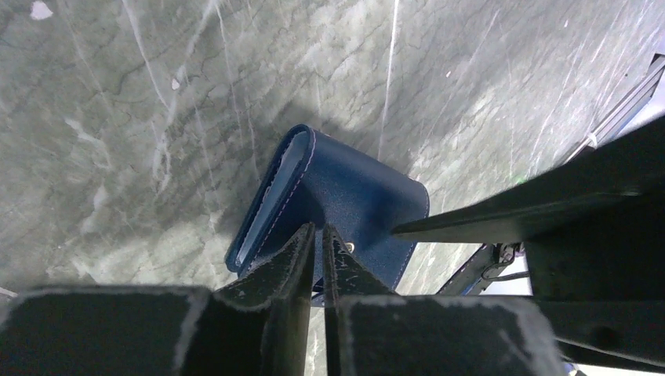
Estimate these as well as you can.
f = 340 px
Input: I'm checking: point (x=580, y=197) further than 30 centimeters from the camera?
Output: No.
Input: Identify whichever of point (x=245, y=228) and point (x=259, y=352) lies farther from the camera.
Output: point (x=245, y=228)
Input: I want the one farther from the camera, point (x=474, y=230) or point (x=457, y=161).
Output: point (x=457, y=161)
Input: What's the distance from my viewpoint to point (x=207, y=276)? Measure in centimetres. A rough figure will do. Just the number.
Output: 16
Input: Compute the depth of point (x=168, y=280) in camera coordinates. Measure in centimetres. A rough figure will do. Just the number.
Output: 15
